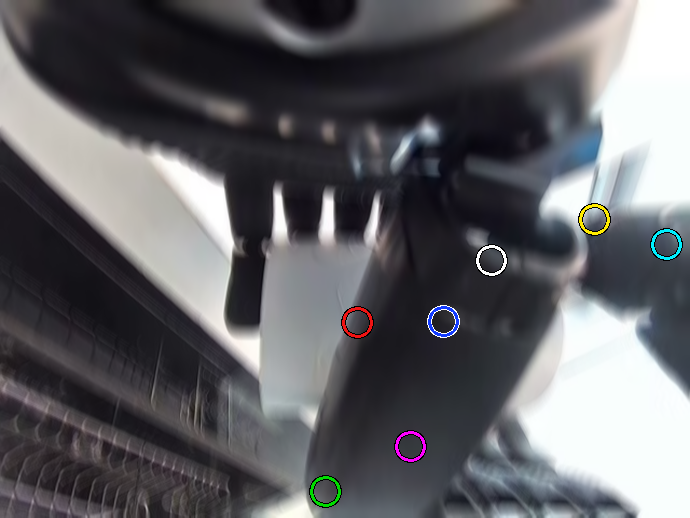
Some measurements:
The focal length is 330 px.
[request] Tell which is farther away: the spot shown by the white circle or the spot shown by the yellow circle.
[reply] The spot shown by the yellow circle is further.
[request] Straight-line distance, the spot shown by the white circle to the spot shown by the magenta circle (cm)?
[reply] Looks like 4.3cm.
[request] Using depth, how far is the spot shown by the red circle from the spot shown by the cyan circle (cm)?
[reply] I get 7.9cm.
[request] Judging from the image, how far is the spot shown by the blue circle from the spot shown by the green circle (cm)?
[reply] Somewhere around 5.7cm.
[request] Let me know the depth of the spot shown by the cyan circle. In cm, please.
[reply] That's 8.0cm.
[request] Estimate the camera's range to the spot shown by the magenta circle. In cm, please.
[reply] 6.7cm from the camera.
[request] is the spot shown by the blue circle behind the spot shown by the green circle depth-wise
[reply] No.
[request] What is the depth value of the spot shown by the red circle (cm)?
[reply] The spot shown by the red circle sits about 6.6cm away.
